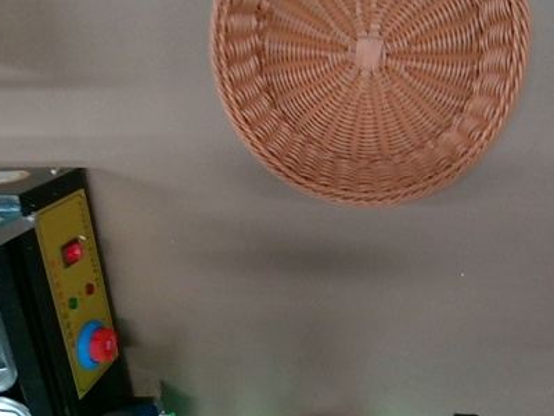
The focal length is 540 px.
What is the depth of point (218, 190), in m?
0.618
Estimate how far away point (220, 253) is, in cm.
64.8
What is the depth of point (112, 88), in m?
0.587
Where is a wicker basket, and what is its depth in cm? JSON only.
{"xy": [371, 28], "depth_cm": 52.5}
